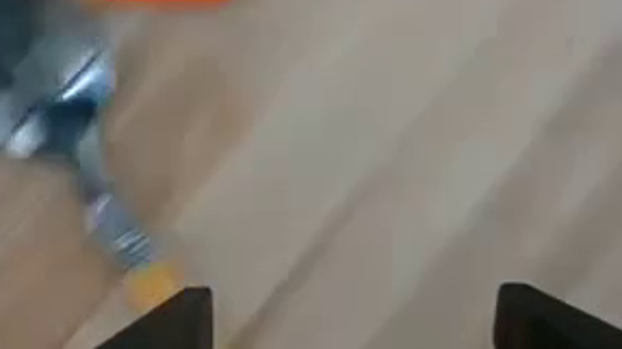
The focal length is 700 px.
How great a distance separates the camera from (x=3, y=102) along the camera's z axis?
162 millimetres

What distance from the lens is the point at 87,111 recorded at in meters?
0.18

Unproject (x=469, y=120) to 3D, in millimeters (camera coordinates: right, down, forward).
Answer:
(56, -19, 253)

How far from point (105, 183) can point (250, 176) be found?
44mm

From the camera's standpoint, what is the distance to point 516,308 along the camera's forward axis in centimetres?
9.9

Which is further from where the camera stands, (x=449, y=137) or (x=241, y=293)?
(x=449, y=137)

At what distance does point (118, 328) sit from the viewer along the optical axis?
0.672 ft

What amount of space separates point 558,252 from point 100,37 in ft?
0.68

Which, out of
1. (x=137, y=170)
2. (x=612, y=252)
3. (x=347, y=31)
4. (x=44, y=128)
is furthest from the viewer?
(x=612, y=252)

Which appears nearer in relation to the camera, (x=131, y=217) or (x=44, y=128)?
(x=44, y=128)

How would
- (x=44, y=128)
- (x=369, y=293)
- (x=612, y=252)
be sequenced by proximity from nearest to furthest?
(x=44, y=128) → (x=369, y=293) → (x=612, y=252)

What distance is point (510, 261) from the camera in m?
0.28

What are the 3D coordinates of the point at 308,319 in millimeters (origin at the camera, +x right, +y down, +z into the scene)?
(-1, 50, 239)

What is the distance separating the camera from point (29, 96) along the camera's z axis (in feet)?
0.54

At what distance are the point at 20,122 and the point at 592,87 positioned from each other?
0.21 metres

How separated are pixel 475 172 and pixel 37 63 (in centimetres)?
16.0

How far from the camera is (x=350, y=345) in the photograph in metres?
0.25

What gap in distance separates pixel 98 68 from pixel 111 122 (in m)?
0.02

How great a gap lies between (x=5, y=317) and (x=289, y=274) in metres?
0.09

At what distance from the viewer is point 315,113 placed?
0.723 ft

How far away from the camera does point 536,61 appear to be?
26.2cm

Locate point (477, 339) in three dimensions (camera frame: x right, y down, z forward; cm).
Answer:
(6.7, 6.7, 28.4)

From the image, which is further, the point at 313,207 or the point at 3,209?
the point at 313,207
